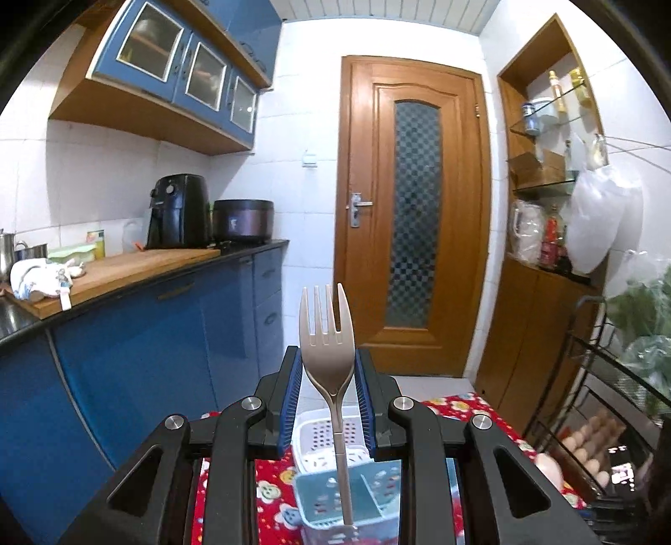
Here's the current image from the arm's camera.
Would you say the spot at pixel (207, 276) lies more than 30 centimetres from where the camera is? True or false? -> True.
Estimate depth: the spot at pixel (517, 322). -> About 95.8 centimetres.
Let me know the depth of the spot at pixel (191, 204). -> About 82.2 centimetres.
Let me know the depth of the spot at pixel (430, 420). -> About 7.0 centimetres.
